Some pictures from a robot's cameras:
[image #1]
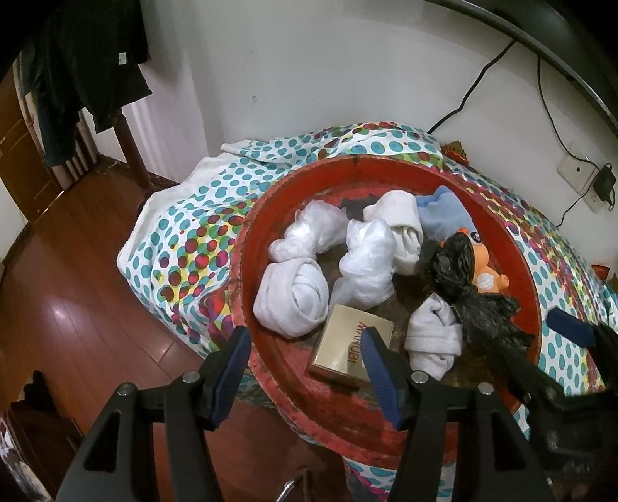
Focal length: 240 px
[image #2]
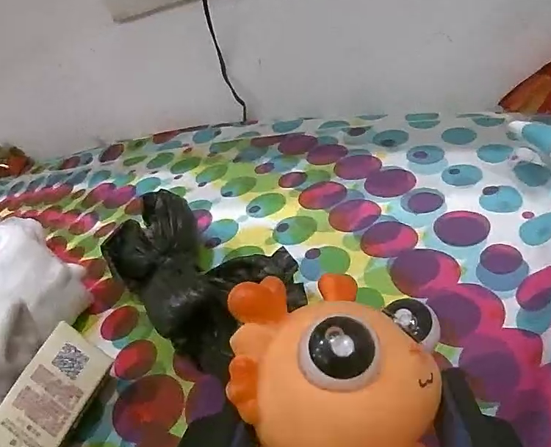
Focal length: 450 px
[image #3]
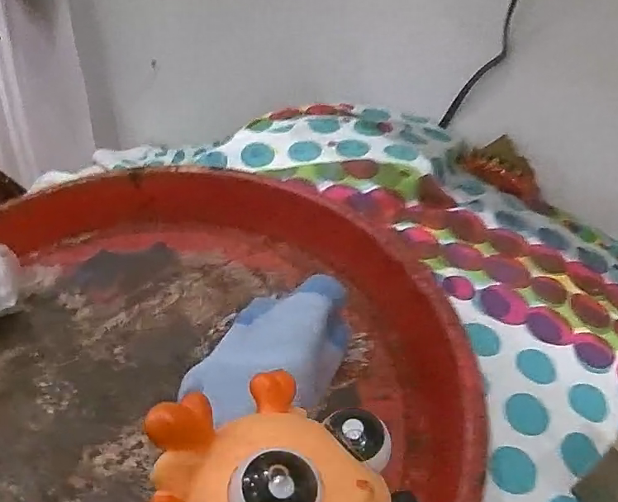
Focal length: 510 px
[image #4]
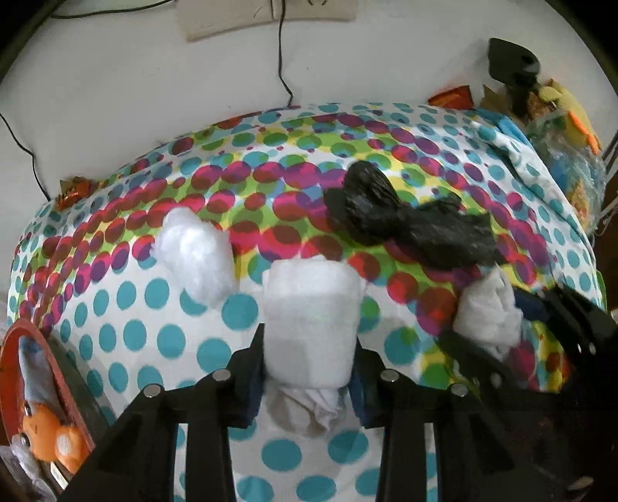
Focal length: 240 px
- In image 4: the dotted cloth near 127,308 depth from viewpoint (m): 0.15
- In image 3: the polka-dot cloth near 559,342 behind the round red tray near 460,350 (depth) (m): 0.06
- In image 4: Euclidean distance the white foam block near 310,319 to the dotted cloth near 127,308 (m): 0.16
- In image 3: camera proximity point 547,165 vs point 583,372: point 583,372
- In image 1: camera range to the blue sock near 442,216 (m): 0.23
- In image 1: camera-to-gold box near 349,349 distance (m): 0.14
